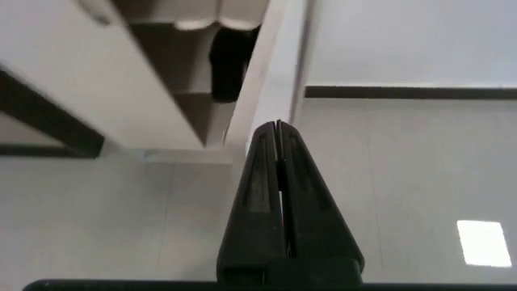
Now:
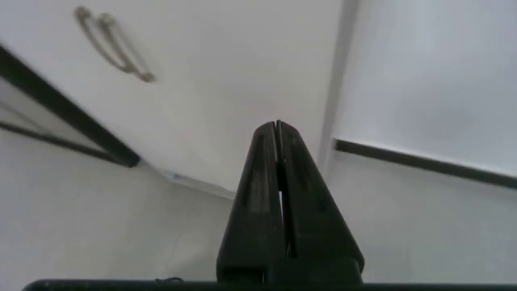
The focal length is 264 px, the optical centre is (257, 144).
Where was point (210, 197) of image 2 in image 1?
[187, 167]
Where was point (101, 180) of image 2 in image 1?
[64, 179]
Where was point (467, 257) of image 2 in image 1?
[416, 160]
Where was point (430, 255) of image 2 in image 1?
[389, 167]
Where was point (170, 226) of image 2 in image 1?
[153, 204]
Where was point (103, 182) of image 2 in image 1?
[68, 180]
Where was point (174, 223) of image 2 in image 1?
[156, 200]
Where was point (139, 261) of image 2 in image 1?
[130, 244]
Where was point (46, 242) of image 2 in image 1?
[17, 257]
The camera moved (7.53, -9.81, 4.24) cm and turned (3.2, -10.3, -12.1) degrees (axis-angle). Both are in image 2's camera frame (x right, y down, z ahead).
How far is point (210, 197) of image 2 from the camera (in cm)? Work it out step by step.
Same point in image 1: (187, 167)
Lens distortion: small
With the camera's turn undone = (187, 167) rotated by (-3.2, 10.3, 12.1) degrees = (231, 171)
Disparity in y = 171 − 197 = -26 px
Pixels from centre = 171 − 144 = 27 px
Depth = (focal length × move down − pixels from centre × move ahead) / disparity = (264 × (-9.81) − 27 × 4.24) / (-26) = (-2589.84 − 114.48) / (-26) = -2704.32 / (-26) = 104.0 cm
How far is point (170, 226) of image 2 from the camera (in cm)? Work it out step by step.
Same point in image 1: (153, 204)
Lens distortion: small
With the camera's turn undone = (153, 204) rotated by (-3.2, 10.3, 12.1) degrees = (192, 198)
Disparity in y = 198 − 226 = -28 px
Pixels from centre = 198 − 144 = 54 px
Depth = (focal length × move down − pixels from centre × move ahead) / disparity = (264 × (-9.81) − 54 × 4.24) / (-28) = (-2589.84 − 228.96) / (-28) = -2818.8 / (-28) = 100.7 cm
